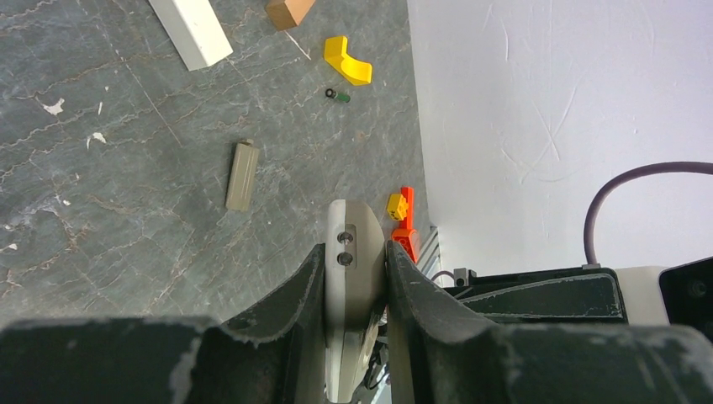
Q: Estimate the distance between the camera and the spot at 662,229. Answer in metres. No need to be exact. Reply in plain English.
A: 0.64m or so.
Q: Say whether the spot at 106,348 is located less than 0.016m from the camera that shot this.
A: no
Q: What is the distance between the camera and the spot at 221,346, in metres? No need to be exact. Reply in plain English.
A: Depth: 0.04m.
Q: Which one is more in the foreground, the spot at 452,191 or the spot at 130,247? Reply in plain English.
A: Pretty sure it's the spot at 130,247.
Q: Report the depth value at the spot at 595,291. Answer in metres. No need to be exact. Reply in plain English.
A: Its depth is about 0.18m.
Q: Compute the depth of the spot at 159,237 in camera coordinates. Answer in metres. No need to be exact. Reply in plain English.
A: 0.25m, roughly.
Q: Can you measure the spot at 106,348 to the spot at 159,237, in metres? No need to be exact. Reply in plain English.
A: About 0.25m apart.
Q: need distance the spot at 662,229 to the spot at 595,291
Answer in metres. No need to be exact. Reply in plain English.
A: It comes to 0.63m.
